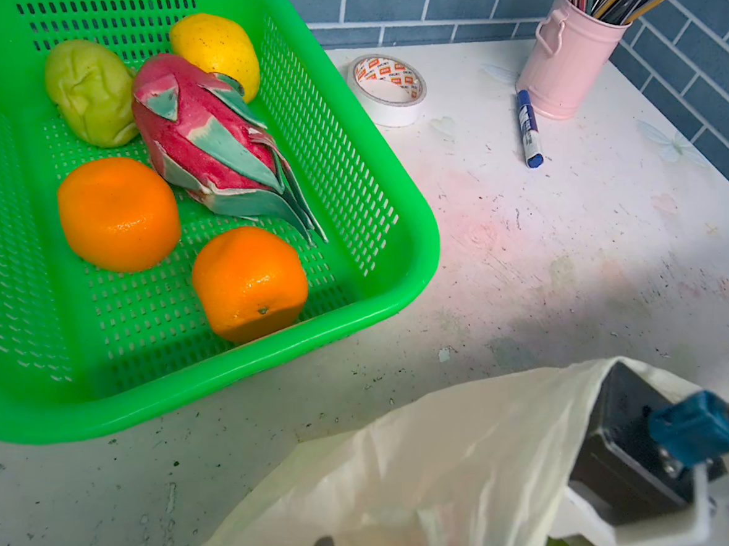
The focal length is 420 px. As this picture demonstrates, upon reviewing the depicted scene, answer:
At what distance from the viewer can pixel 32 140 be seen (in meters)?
0.389

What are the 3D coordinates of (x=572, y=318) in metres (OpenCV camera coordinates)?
(0.202, 0.043, 0.379)

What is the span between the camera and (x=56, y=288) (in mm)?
311

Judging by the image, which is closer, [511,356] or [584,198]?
[511,356]

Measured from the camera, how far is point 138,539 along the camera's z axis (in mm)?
243

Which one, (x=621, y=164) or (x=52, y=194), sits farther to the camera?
(x=621, y=164)

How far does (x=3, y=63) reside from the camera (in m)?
0.381

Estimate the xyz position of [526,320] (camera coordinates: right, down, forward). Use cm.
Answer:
(15.2, 4.3, 36.9)

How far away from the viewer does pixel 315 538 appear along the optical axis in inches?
5.35

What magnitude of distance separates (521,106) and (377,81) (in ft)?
0.620

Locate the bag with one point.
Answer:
(438, 472)

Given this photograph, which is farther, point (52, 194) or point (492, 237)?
point (492, 237)

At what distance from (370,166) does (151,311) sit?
0.188m

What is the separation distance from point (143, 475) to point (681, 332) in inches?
19.03

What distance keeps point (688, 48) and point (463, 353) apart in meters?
0.645

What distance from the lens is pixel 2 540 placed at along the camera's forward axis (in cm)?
23.7

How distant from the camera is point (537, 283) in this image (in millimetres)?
397

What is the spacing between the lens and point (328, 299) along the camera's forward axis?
0.346m
